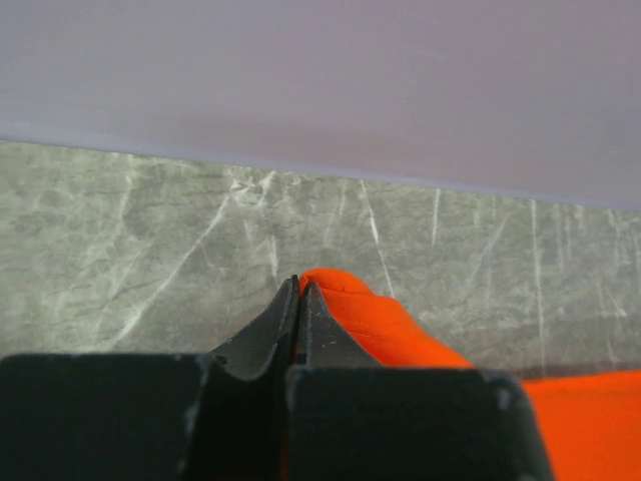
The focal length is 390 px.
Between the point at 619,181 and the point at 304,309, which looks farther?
the point at 619,181

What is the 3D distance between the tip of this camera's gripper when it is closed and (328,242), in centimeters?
17.9

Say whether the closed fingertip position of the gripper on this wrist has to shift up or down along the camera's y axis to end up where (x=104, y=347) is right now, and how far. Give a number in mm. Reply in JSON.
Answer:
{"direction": "down", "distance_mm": 46}

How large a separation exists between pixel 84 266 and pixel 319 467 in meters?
0.263

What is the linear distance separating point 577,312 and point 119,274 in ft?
1.542

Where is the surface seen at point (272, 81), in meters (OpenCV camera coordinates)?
(-0.028, -0.097, 0.236)

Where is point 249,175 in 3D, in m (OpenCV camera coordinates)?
(-0.055, -0.054, 0.313)

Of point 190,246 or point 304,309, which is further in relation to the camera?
point 190,246

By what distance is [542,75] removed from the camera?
0.833ft

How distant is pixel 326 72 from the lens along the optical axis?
232 mm

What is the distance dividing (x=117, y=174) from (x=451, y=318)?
30.1cm

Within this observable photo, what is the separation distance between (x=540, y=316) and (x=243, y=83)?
1.235 ft

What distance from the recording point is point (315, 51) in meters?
0.215

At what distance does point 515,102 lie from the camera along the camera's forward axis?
281 millimetres

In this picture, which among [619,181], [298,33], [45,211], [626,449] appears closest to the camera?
[298,33]

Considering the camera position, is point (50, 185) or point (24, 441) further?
point (50, 185)

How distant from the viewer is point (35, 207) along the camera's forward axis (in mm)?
242

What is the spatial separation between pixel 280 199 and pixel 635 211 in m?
0.554

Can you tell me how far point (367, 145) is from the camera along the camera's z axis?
322 mm

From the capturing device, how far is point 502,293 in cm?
40.0

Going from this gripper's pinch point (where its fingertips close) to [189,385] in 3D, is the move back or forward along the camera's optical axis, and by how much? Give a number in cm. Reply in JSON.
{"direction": "back", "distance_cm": 11.6}

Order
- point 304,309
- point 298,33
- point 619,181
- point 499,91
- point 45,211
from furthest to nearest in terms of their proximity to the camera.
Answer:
point 619,181 > point 499,91 > point 45,211 > point 298,33 > point 304,309

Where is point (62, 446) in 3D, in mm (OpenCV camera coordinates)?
(-19, 15, 29)

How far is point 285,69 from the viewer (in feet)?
0.745

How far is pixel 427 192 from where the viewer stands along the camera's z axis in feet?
1.291

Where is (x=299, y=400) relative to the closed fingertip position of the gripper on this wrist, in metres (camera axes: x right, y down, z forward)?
(0.004, -0.005, -0.117)

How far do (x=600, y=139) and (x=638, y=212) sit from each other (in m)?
0.313
